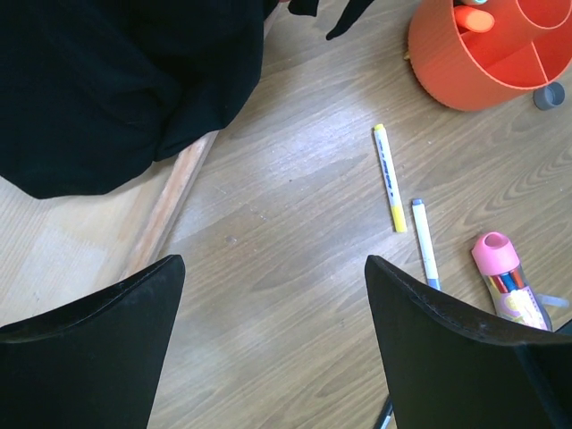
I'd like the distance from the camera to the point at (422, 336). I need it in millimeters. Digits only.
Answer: 89
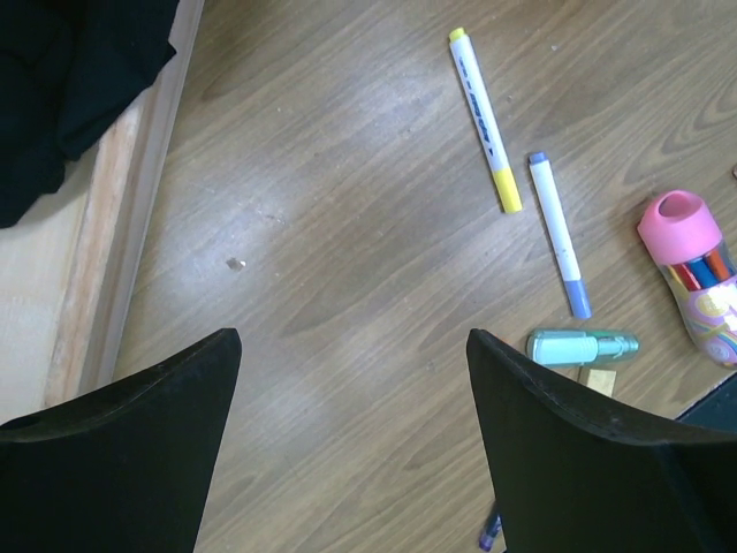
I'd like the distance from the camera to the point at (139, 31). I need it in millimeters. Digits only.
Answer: 185
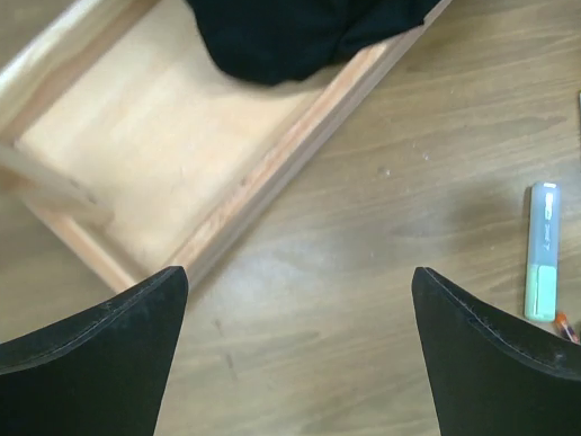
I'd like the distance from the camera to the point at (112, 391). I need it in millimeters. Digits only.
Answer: 99
